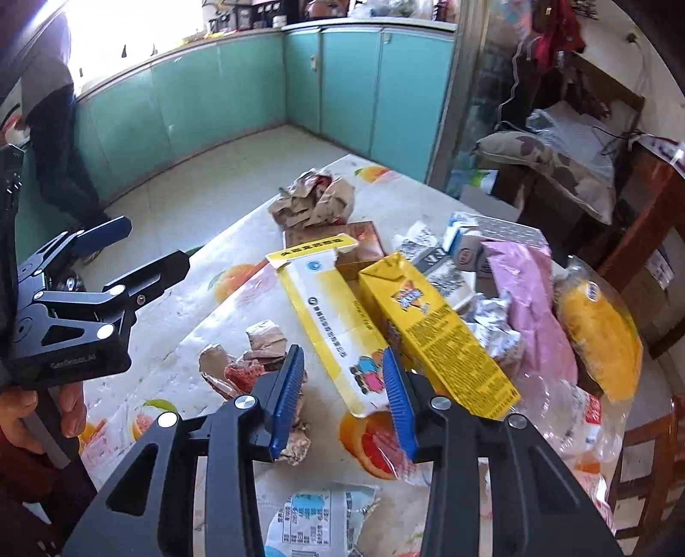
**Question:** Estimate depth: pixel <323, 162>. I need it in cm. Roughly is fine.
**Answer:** ~124 cm.

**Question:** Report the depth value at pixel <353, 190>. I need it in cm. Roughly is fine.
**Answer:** ~24 cm.

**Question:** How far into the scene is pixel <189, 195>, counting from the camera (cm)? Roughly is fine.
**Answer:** ~108 cm.

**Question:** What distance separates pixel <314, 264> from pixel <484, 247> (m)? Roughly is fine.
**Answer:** ~0.15 m.

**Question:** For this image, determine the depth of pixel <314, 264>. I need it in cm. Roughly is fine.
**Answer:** ~19 cm.

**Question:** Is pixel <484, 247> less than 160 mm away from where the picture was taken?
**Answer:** No.

